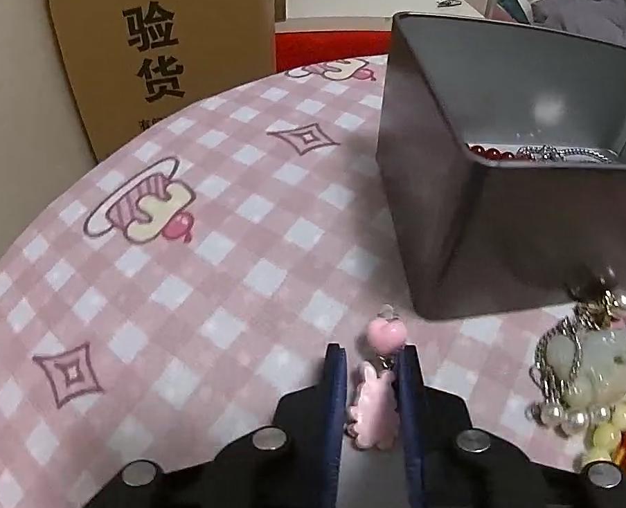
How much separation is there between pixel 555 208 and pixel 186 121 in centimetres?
18.3

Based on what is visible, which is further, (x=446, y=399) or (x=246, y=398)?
(x=246, y=398)

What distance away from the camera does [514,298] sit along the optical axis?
0.132m

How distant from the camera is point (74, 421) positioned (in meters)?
0.116

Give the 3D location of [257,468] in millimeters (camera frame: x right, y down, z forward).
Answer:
(-12, 40, 73)

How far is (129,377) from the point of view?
12.7cm

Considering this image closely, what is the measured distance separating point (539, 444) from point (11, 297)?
20.3 centimetres

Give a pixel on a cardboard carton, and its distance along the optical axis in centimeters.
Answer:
(161, 7), 67.2 centimeters

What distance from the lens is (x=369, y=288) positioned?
14.7cm

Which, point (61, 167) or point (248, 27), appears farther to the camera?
point (61, 167)

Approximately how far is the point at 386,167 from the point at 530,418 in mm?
111

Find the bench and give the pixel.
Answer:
(203, 269)

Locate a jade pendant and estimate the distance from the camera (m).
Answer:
[605, 359], 0.119 m

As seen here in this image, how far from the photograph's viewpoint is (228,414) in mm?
120

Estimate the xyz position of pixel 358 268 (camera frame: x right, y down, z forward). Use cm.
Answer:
(1.6, 0.5, 15.2)

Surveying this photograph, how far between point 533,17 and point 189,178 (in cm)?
132.7

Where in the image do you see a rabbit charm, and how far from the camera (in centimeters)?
(372, 407), 11.7 centimeters

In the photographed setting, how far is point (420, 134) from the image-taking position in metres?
0.119

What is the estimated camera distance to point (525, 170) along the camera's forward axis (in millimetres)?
87

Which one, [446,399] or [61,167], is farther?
[61,167]

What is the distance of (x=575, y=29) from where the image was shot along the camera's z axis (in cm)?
93.5

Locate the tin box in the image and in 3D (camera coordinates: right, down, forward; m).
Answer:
[543, 213], at (0.059, -0.011, 0.099)

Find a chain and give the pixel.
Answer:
(564, 155)
